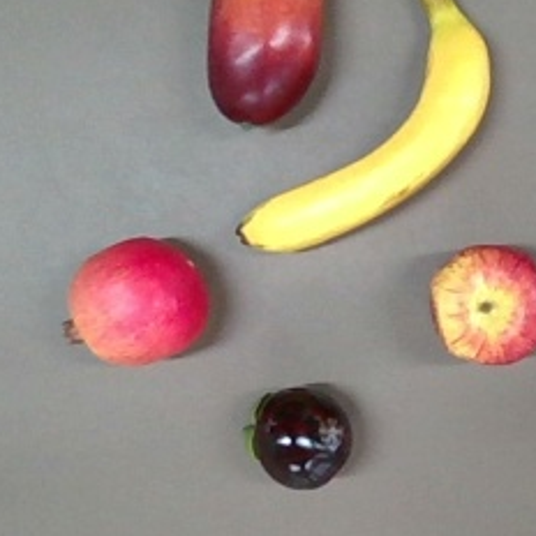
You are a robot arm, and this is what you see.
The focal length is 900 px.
> Trimming the picture strip by strip from its top, does the apple survive longer than the mango?
yes
> To guard the mango against a sideways collision with the banana, on which side of the mango should a bumper go, right or left?
right
> If a cursor moved straight across the picture from right to left, would it pass the apple before the red fruit at [142, 296]?
yes
> Reading the picture upward from its lower edge, which comes last, the plum or the mango?
the mango
> In a coordinate system for this image where y increases upward, would the banana get a higher y value than the apple?
yes
> In the camera view, does sliding the banana toward the mango mean moving it right or left?
left
